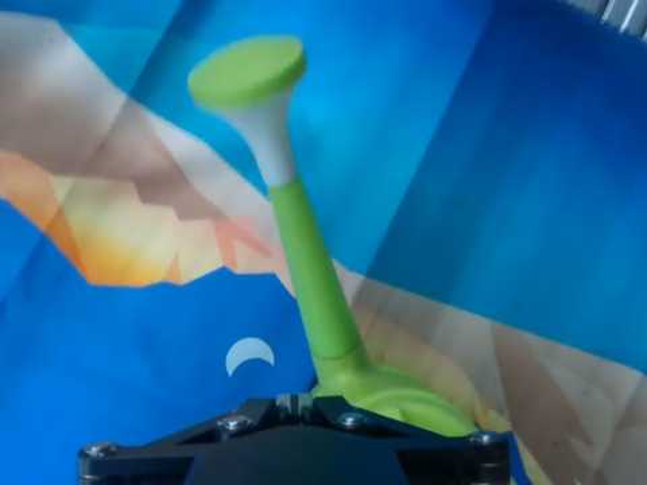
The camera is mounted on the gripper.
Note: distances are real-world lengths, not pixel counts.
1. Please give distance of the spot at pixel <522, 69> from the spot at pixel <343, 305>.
10.4 inches
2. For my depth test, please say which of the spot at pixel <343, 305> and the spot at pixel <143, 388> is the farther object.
the spot at pixel <143, 388>
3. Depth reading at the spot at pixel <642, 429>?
19.5 inches
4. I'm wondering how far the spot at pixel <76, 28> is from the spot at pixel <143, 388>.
10.9 inches
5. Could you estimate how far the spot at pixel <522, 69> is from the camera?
19.8 inches
